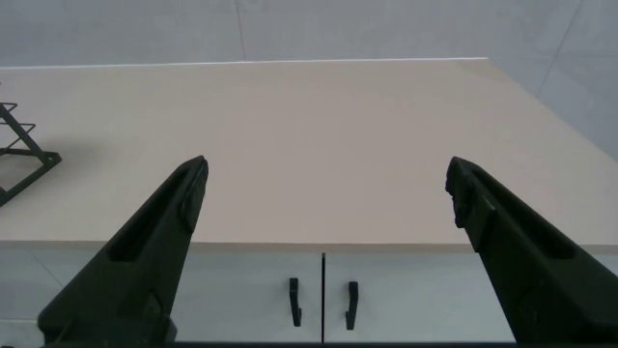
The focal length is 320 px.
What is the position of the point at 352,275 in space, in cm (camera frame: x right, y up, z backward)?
(6.2, -13.7, -43.1)

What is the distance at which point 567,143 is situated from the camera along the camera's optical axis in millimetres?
504

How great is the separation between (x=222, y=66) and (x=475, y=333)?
2.478 feet

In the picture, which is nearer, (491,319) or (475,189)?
(475,189)

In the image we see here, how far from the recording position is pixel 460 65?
0.733 meters

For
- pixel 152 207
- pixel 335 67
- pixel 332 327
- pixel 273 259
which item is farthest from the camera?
pixel 335 67

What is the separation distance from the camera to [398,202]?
0.417 metres

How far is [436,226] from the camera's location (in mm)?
387

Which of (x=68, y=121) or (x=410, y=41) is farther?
(x=410, y=41)

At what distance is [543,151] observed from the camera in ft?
1.609

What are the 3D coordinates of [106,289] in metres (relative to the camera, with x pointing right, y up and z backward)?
(-0.043, -0.024, -0.067)

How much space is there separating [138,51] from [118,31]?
0.212ft

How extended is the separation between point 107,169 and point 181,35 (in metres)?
0.503

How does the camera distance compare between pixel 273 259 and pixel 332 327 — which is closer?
pixel 273 259

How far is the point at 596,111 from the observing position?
917 millimetres

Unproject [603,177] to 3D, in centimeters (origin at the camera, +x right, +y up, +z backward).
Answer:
(41.7, -0.4, -44.4)

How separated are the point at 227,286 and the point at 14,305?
411 mm

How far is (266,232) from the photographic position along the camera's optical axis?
0.388 meters

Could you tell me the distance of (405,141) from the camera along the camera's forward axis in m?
0.515

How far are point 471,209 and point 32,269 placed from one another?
583 mm

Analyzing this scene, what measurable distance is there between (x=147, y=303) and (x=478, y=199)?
0.328 ft

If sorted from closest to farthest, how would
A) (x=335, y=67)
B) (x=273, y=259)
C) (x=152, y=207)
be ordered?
(x=152, y=207) → (x=273, y=259) → (x=335, y=67)

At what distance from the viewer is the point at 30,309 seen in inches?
22.32
